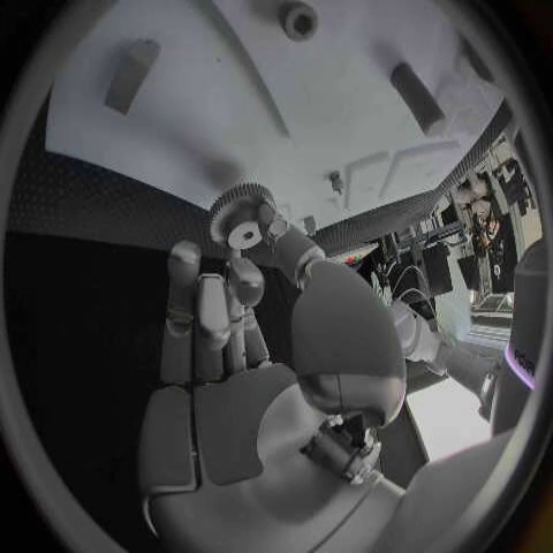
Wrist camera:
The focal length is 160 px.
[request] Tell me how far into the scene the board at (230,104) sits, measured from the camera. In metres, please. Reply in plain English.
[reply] From where the picture was taken, the board at (230,104) is about 0.069 m away.
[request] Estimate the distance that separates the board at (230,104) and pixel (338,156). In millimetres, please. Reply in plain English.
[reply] The board at (230,104) and pixel (338,156) sit about 107 mm from each other.
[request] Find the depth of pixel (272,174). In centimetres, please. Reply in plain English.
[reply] Relative to the camera, pixel (272,174) sits at a depth of 13.9 cm.
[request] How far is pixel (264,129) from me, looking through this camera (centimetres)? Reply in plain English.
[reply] In camera coordinates, pixel (264,129) has a depth of 9.2 cm.
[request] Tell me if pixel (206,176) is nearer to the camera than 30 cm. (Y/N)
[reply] Y
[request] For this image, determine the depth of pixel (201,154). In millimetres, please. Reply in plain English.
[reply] Pixel (201,154) sits 95 mm from the camera.
